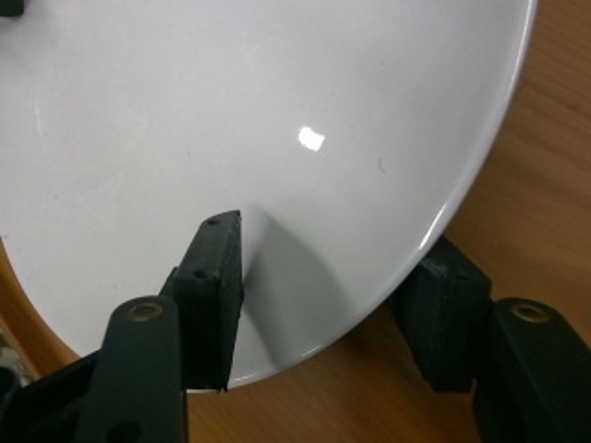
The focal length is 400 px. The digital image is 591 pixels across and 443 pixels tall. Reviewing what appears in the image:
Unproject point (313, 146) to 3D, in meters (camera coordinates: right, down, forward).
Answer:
(0.004, -0.017, 0.093)

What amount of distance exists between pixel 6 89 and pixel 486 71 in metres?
0.19

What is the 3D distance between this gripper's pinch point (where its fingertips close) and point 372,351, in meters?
0.04

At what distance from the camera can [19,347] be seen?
15.1 cm

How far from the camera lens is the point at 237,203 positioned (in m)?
0.10

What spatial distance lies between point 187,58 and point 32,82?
0.302 ft

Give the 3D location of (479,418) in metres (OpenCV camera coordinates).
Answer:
(0.033, 0.035, 0.073)

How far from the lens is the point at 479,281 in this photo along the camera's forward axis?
0.07m

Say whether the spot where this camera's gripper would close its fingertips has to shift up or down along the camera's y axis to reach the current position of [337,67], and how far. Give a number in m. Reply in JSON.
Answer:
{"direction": "up", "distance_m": 0.041}

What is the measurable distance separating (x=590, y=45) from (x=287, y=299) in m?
0.11

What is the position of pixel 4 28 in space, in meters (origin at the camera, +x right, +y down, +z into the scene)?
(-0.128, -0.085, 0.171)

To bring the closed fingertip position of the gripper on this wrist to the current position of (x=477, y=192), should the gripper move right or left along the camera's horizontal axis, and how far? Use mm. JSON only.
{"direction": "right", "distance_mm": 47}

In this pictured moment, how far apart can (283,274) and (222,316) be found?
0.91 inches

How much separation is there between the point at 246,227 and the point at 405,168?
0.135 feet

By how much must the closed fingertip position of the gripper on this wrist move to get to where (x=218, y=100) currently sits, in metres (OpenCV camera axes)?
(-0.026, -0.041, 0.001)

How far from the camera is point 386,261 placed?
0.268 feet

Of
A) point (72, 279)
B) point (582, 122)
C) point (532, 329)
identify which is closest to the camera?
point (532, 329)

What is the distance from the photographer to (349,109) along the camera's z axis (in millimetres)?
89

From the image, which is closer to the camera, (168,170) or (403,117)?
(403,117)

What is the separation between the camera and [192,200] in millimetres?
115

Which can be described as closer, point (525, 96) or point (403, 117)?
point (403, 117)

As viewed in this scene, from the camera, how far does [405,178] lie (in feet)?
0.27

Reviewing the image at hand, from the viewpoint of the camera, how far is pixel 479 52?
7.4 cm

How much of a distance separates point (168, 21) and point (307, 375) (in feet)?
0.39

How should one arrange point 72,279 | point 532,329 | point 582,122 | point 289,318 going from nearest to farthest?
point 532,329
point 289,318
point 582,122
point 72,279

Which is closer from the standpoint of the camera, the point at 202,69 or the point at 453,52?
the point at 453,52

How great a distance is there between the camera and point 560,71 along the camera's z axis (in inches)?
4.43
